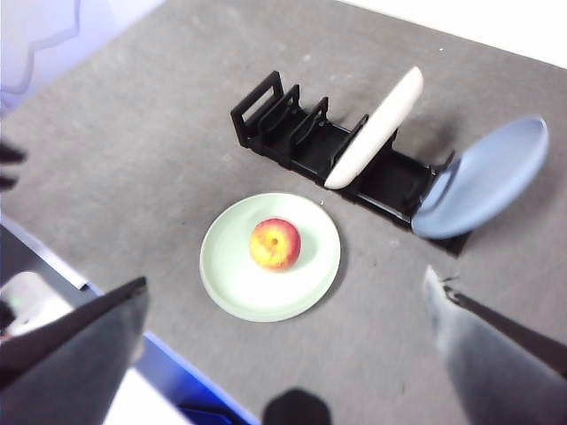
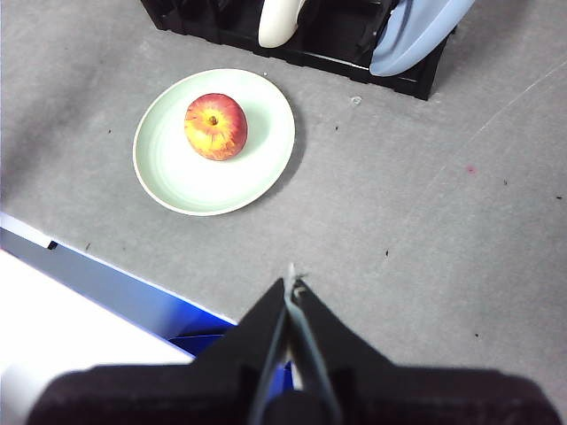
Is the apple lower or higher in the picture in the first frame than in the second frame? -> Lower
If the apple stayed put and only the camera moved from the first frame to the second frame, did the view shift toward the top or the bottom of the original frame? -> The bottom
